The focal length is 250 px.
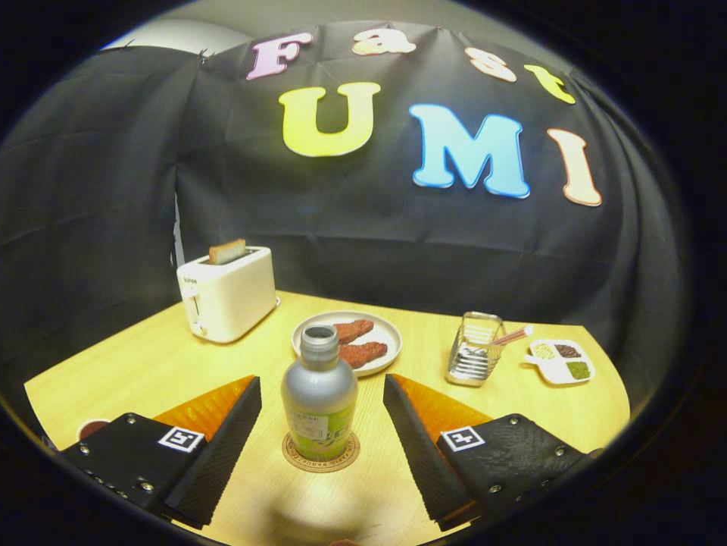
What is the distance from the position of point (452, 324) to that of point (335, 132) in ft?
2.17

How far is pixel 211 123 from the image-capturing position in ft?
2.27

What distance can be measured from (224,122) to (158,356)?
3.111ft

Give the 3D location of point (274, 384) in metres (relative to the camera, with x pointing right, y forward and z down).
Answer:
(-0.129, 0.322, 0.195)

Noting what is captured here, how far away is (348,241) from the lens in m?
0.71

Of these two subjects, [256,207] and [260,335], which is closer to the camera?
[260,335]

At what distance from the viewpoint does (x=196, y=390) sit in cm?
27.6

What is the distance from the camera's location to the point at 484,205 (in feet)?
1.91

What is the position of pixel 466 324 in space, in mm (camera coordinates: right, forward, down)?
(179, 394, 99)

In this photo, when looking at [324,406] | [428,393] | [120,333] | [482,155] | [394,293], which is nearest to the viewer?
[428,393]

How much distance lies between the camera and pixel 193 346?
1.277ft

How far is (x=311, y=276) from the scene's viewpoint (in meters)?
0.78

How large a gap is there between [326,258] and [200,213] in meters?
0.61

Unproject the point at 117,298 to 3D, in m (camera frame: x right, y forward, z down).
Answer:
(-0.945, 0.604, 0.103)

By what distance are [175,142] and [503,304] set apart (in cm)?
146.8

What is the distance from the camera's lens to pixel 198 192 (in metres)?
0.81

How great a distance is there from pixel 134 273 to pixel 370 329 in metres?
0.96

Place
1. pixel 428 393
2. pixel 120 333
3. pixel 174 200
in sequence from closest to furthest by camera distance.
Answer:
pixel 428 393, pixel 120 333, pixel 174 200

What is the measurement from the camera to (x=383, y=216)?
0.66 m

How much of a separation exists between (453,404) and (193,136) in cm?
124.8

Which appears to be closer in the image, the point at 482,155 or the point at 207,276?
the point at 207,276

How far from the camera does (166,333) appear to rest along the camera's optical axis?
0.41m
